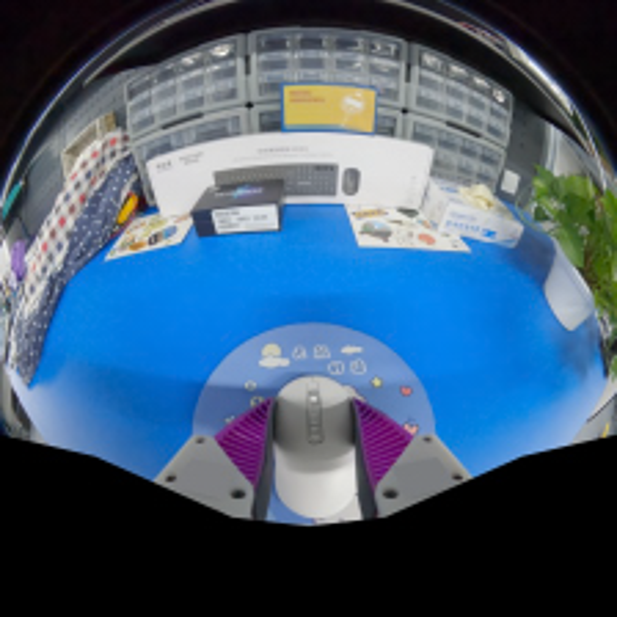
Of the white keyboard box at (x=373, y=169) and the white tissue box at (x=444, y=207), the white keyboard box is taller.
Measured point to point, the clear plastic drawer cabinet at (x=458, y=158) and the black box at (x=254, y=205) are 43.9 cm apart.
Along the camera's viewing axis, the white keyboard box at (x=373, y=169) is 35.4 cm out.
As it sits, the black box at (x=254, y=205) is 5.3 cm tall.
